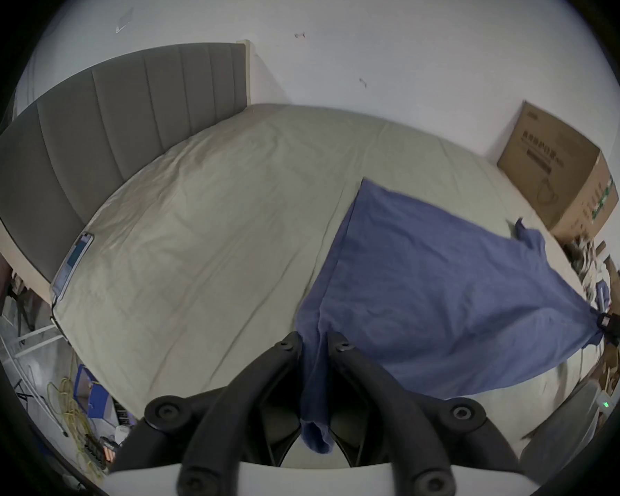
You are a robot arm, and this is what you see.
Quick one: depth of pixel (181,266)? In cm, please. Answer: Approximately 22.4 centimeters.
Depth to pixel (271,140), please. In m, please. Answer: Close to 0.483 meters.
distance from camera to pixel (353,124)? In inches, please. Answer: Somewhere near 25.5 inches.
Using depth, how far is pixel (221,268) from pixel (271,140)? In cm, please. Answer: They're about 40.8 centimeters apart.
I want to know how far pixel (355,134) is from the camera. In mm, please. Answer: The depth is 568 millimeters.
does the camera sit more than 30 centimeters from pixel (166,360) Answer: No
